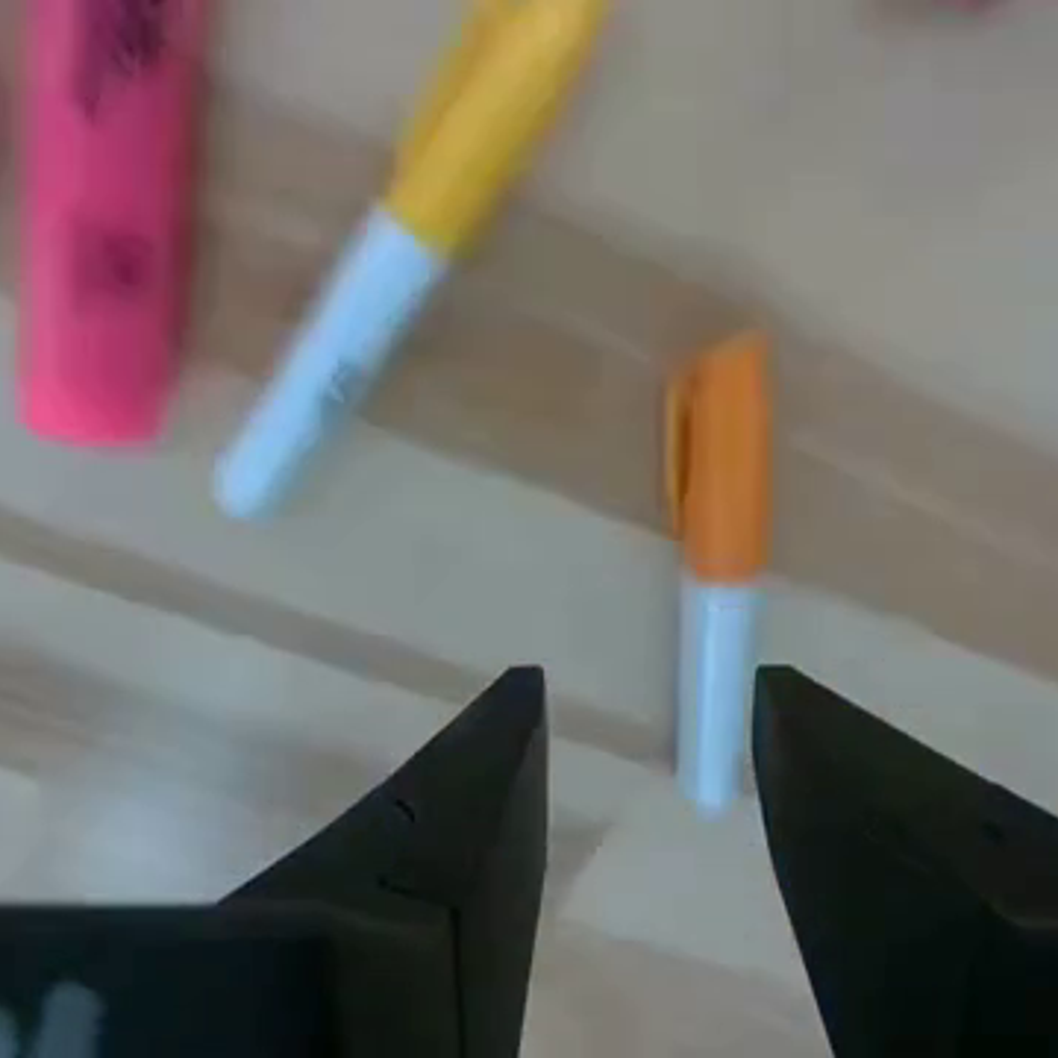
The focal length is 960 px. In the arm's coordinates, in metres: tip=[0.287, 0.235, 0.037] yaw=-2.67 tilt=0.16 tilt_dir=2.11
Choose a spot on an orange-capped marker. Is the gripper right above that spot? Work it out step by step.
Orange-capped marker: at (721, 386)
Going straight down, the gripper lands at: (625, 520)
Gap right in the picture ≈ 0.013 m
Gap up in the picture ≈ 0.023 m
Picture right, in the arm's axes = (cos(yaw), sin(yaw)) = (cos(-2.67), sin(-2.67)) = (-0.891, -0.454)
Picture up, in the arm's axes = (-sin(yaw), cos(yaw)) = (0.454, -0.891)
Move = gap right × picture right + gap up × picture up = 0.013 × (-0.891, -0.454) + 0.023 × (0.454, -0.891) = (-0.001, -0.026) m
New position = tip + move = (0.287, 0.235) + (-0.001, -0.026) = (0.286, 0.209) m
Length of the move = √((-0.001)² + (-0.026)²) = 0.026 m
Lined up (within 0.02 m)? 0.026 ≥ 0.02, so no
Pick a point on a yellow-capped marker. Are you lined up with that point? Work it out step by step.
Yellow-capped marker: at (518, 54)
Going straight down, the gripper lands at: (625, 520)
Gap right in the picture ≈ -0.015 m
Gap up in the picture ≈ 0.064 m
Picture right, in the arm's axes = (cos(yaw), sin(yaw)) = (cos(-2.67), sin(-2.67)) = (-0.891, -0.454)
Picture up, in the arm's axes = (-sin(yaw), cos(yaw)) = (0.454, -0.891)
Move = gap right × picture right + gap up × picture up = -0.015 × (-0.891, -0.454) + 0.064 × (0.454, -0.891) = (0.042, -0.050) m
New position = tip + move = (0.287, 0.235) + (0.042, -0.050) = (0.329, 0.185) m
Length of the move = √(0.042² + (-0.050)²) = 0.065 m
Lined up (within 0.02 m)? 0.065 ≥ 0.02, so no
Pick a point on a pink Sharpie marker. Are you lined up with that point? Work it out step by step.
Pink Sharpie marker: at (116, 60)
Going straight down, the gripper lands at: (625, 520)
Gap right in the picture ≈ -0.059 m
Gap up in the picture ≈ 0.064 m
Picture right, in the arm's axes = (cos(yaw), sin(yaw)) = (cos(-2.67), sin(-2.67)) = (-0.891, -0.454)
Picture up, in the arm's axes = (-sin(yaw), cos(yaw)) = (0.454, -0.891)
Move = gap right × picture right + gap up × picture up = -0.059 × (-0.891, -0.454) + 0.064 × (0.454, -0.891) = (0.082, -0.030) m
New position = tip + move = (0.287, 0.235) + (0.082, -0.030) = (0.369, 0.205) m
Length of the move = √(0.082² + (-0.030)²) = 0.087 m
Lined up (within 0.02 m)? 0.087 ≥ 0.02, so no
